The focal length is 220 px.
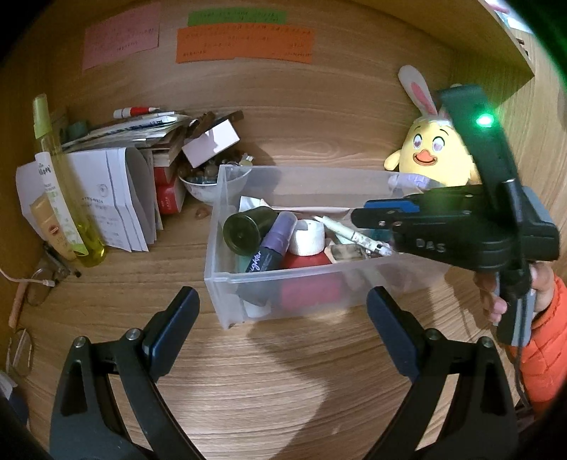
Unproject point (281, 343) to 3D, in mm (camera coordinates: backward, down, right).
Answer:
(-168, 98, -2)

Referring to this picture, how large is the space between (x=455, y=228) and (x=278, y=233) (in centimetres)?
13.8

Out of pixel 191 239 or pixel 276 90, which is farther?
pixel 276 90

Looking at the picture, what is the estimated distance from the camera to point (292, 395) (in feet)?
0.435

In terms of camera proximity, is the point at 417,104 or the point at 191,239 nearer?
the point at 191,239

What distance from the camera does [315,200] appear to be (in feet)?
0.962

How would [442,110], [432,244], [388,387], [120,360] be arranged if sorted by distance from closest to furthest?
[120,360], [432,244], [388,387], [442,110]

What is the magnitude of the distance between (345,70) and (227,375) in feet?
1.414

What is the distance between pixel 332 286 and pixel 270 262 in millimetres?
52

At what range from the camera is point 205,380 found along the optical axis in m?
0.135

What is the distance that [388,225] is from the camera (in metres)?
0.146

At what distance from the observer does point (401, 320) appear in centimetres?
7.7

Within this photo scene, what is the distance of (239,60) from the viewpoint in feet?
0.807

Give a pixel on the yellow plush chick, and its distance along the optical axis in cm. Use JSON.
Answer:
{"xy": [436, 159], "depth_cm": 27.9}

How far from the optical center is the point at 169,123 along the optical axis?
192 millimetres

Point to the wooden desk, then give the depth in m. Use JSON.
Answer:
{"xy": [284, 372], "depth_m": 0.148}

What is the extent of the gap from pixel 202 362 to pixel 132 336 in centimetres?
10.9

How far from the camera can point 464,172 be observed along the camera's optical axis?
262mm

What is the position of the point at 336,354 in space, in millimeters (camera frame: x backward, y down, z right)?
(-161, 108, 46)
